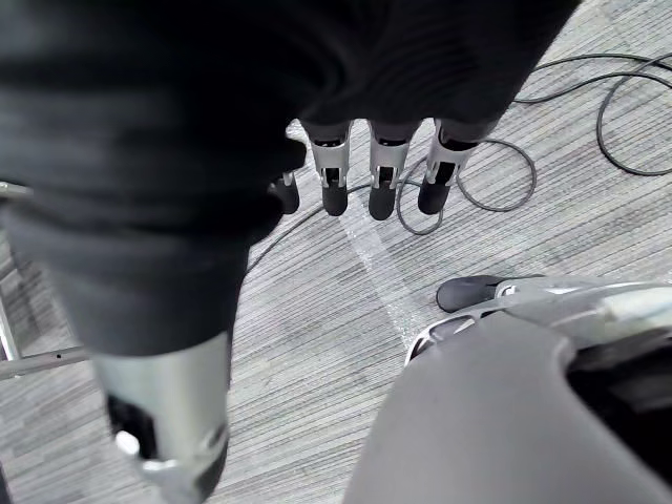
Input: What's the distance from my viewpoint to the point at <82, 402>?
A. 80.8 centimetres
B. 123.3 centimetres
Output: A
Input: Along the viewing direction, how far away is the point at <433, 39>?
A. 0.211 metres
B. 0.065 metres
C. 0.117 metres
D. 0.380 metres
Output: B
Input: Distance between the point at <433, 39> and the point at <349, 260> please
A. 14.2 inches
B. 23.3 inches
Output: B
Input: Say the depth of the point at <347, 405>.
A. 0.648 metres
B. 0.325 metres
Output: A
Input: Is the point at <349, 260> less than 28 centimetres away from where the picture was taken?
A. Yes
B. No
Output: B
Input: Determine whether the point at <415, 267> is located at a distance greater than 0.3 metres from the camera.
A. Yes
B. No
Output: A
